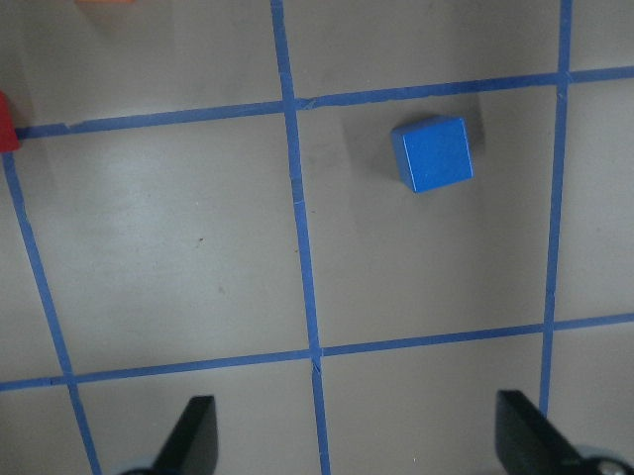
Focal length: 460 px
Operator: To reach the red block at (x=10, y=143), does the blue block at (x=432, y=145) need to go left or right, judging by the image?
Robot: left
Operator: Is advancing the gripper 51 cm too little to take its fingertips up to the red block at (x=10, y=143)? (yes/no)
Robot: no
